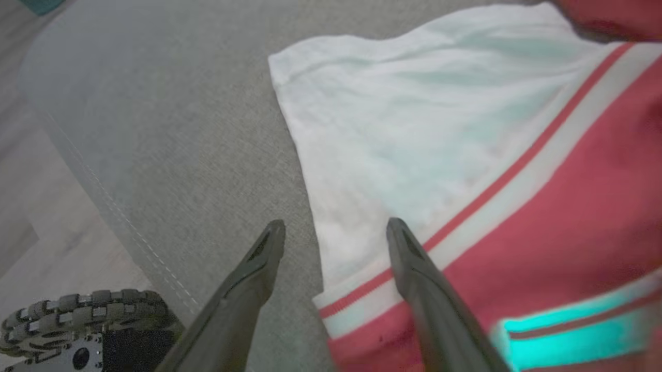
1. Work out how far the point at (180,60) is from the camera's viewpoint. I need it in centimeters. Just the number.
17.2
2. Straight-line distance, the point at (279,45) to the point at (372,270) in centimeters? Just the number.
14.2
3. Distance of the point at (372,270) from the lens in centimeters? Just the number.
9.7
4. What is the distance between the camera and the point at (279,45) in centimeters? Just the number.
15.2
